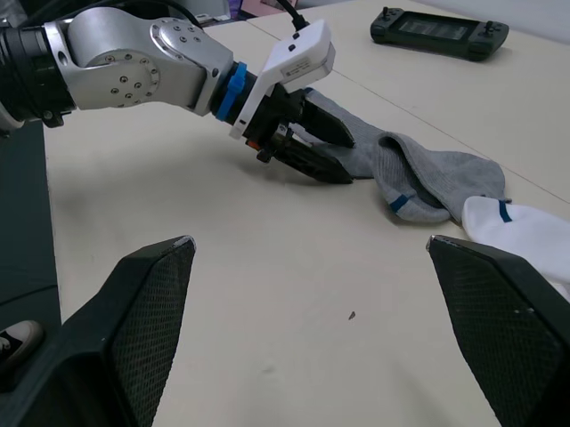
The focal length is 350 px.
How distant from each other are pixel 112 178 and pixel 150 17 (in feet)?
0.479

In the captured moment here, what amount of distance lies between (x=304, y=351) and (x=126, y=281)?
0.155 metres

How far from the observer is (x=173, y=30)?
26.6 centimetres

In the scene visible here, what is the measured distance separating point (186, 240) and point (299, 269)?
15.9 cm

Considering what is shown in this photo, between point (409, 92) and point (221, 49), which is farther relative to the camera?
point (409, 92)

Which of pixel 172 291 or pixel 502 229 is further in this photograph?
pixel 502 229

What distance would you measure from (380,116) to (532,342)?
1.222 feet

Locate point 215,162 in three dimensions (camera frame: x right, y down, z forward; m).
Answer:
(-0.069, -0.049, 0.339)

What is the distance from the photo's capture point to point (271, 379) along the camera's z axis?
0.190 metres

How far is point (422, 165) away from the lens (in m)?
0.299

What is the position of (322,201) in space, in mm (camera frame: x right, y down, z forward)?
(31, -9, 299)

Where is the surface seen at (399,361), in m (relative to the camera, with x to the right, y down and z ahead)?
(0.064, 0.085, 0.198)

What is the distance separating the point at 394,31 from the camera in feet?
1.859

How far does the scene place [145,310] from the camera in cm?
6.8

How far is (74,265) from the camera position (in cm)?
25.2

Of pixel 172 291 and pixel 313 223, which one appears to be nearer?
pixel 172 291

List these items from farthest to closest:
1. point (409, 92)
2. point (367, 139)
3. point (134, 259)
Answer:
point (409, 92), point (367, 139), point (134, 259)

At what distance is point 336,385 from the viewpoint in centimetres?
18.8

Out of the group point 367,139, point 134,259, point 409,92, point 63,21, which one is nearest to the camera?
point 134,259

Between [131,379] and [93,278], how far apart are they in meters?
0.212

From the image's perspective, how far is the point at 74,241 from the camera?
0.268 metres

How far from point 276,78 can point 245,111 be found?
3.6 cm

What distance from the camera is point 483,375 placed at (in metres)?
0.077
